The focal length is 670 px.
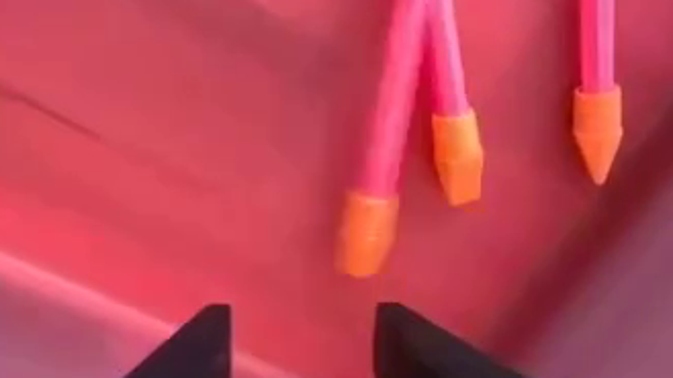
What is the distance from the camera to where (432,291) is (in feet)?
0.62

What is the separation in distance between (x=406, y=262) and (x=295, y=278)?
0.03 metres

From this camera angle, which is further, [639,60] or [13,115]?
[639,60]

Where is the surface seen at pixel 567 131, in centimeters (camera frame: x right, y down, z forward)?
(5.8, -1.4, 17.9)

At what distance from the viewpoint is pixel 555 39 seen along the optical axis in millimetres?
169

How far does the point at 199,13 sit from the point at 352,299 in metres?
0.09

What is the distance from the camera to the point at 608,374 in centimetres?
17.7

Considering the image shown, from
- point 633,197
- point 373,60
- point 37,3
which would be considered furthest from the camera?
point 633,197

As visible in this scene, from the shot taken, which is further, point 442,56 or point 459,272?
point 459,272

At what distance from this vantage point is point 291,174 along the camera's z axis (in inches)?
6.66

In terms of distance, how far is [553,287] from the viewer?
193 millimetres

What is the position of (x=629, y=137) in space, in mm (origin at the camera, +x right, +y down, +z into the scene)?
(74, -13, 183)

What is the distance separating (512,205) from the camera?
0.18 meters

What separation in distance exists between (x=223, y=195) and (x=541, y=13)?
8.8cm

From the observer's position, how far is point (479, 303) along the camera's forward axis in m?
0.20

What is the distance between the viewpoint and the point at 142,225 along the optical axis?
166mm

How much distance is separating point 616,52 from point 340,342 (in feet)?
0.34

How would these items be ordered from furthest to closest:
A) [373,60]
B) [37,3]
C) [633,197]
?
[633,197]
[373,60]
[37,3]

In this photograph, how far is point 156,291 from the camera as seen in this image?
174mm

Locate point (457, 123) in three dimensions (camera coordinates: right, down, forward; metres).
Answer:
(0.028, -0.016, 0.166)

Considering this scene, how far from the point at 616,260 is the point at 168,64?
5.03 inches

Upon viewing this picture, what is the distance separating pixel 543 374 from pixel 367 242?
64 millimetres

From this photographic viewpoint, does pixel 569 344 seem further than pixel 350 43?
Yes
